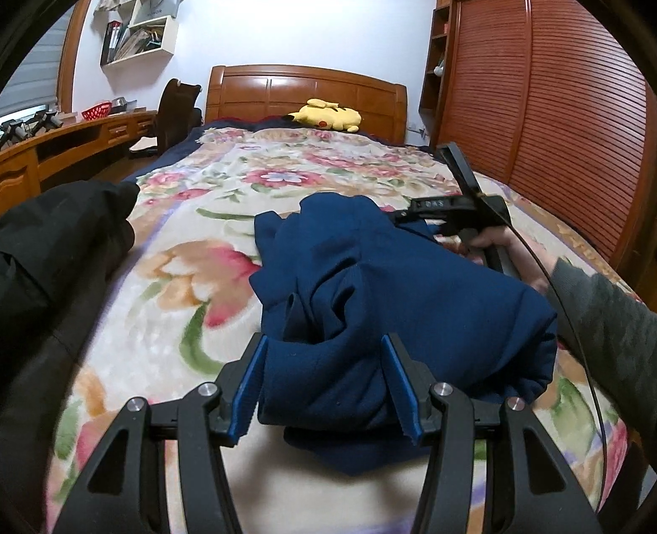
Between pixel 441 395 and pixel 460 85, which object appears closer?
pixel 441 395

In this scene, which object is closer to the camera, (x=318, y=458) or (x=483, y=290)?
(x=318, y=458)

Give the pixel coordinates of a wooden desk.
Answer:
(56, 149)

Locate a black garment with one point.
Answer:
(47, 254)

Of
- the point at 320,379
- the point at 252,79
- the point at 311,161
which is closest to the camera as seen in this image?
the point at 320,379

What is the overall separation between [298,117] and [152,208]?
49.66 inches

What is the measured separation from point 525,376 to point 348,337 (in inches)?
6.01

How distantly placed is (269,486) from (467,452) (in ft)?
0.37

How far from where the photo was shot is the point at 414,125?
185.0cm

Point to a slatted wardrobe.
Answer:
[539,119]

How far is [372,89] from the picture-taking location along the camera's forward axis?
1.57m

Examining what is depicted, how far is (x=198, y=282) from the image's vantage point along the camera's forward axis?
246mm

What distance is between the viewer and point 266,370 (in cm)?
10.3

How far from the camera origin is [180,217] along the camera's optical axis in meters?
0.37

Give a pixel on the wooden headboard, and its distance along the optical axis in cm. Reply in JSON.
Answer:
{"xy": [304, 94], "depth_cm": 149.0}

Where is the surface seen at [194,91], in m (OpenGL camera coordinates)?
(-0.712, 0.948, -1.013)

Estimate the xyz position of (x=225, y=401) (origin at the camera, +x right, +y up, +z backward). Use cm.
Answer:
(-3.2, -4.2, -6.9)

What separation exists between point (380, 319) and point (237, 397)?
0.08 meters

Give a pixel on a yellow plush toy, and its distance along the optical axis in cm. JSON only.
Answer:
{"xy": [325, 115], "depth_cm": 141.0}

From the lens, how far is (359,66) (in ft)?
4.95

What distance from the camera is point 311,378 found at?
0.10 m

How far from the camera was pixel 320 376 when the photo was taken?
105 millimetres

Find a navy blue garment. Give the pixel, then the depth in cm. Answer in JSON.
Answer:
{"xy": [371, 288], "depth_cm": 13.7}
